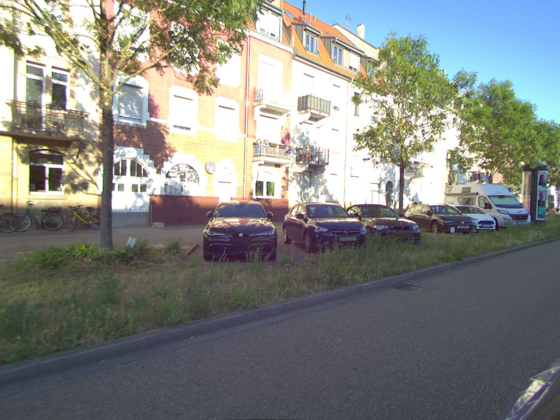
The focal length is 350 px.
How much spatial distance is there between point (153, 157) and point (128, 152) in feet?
4.06

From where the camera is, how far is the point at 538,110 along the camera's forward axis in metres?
24.6

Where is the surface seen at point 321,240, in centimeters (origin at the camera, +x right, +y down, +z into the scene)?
(100, 72, 858)

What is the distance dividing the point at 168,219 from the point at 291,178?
922 centimetres

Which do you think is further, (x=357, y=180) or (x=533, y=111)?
(x=357, y=180)

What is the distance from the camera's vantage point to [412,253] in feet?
30.5

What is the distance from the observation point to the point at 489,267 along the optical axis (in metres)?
8.95

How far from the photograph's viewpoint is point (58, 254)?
6642mm

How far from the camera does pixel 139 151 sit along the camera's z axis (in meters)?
16.5

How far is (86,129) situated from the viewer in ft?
48.7

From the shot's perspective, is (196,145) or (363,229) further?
(196,145)

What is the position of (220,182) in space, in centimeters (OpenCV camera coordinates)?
(-344, -150, 1995)

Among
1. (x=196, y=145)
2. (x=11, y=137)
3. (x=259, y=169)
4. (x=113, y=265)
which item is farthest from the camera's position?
(x=259, y=169)

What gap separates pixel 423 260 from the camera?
28.1 ft

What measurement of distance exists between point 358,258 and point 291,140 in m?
16.2

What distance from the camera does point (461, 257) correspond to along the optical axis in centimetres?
971

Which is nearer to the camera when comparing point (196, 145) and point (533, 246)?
point (533, 246)

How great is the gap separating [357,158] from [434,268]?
69.1 ft

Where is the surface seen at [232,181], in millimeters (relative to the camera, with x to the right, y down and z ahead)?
(-2775, -1633, 20307)

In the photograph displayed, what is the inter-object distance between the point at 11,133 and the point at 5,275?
1006 centimetres

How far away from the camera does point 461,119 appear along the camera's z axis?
27.4m

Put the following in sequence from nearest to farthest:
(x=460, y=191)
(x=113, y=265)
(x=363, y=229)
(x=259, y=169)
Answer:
(x=113, y=265) < (x=363, y=229) < (x=259, y=169) < (x=460, y=191)

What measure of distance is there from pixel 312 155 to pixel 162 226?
11888 mm
